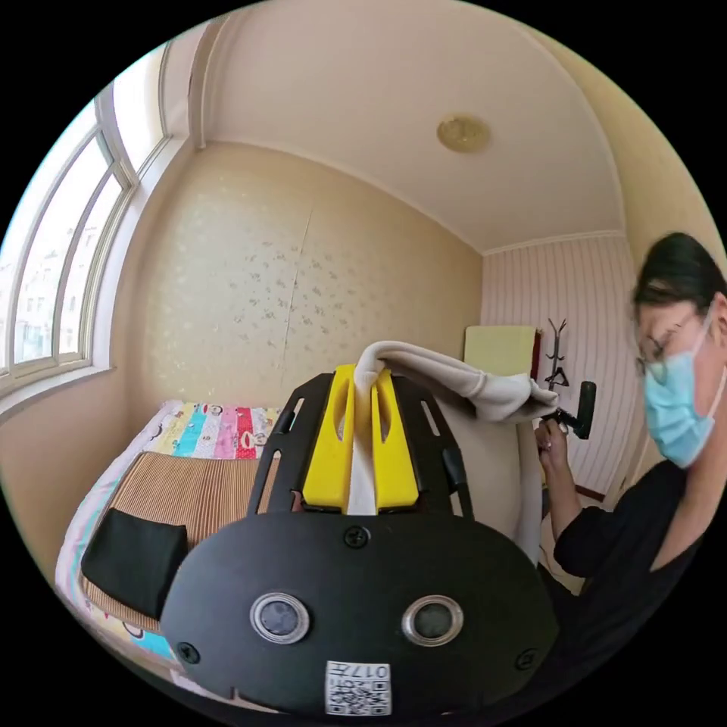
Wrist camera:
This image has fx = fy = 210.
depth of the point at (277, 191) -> 1.41 metres.
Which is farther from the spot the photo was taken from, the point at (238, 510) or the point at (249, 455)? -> The point at (249, 455).
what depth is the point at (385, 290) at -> 2.08 metres.
